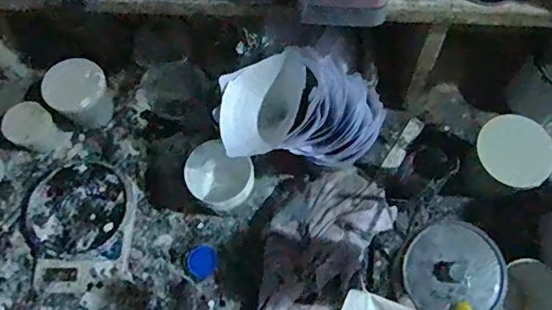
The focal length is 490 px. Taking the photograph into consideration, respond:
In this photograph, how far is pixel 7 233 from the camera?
2.626ft

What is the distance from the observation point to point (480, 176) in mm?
789

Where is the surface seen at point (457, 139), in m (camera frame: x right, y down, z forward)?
(0.313, -0.027, 0.833)

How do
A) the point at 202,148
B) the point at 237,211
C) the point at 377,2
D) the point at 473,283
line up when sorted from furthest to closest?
the point at 237,211
the point at 202,148
the point at 377,2
the point at 473,283

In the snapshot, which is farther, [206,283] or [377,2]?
[206,283]

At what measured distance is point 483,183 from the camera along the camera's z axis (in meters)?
0.782

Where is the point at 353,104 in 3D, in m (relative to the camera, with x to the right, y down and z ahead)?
(0.105, -0.069, 0.659)

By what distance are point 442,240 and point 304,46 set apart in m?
0.326

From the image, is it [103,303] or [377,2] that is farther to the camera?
[103,303]

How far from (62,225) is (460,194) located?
0.622 metres

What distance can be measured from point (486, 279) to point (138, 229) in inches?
20.88

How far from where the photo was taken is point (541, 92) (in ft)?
2.659

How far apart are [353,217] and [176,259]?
0.284 metres

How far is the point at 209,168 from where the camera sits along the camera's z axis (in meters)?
0.775

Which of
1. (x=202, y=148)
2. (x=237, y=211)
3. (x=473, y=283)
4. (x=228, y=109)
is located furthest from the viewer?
(x=237, y=211)

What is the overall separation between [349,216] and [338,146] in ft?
0.350

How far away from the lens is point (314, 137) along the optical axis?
66.3 cm

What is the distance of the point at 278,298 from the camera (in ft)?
2.343

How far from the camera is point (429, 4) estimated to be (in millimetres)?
594

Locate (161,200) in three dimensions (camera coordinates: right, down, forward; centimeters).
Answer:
(-18.2, 7.1, 80.9)

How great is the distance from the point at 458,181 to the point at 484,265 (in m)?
0.367

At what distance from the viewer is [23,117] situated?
0.796m

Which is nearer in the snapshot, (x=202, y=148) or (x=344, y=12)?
(x=344, y=12)
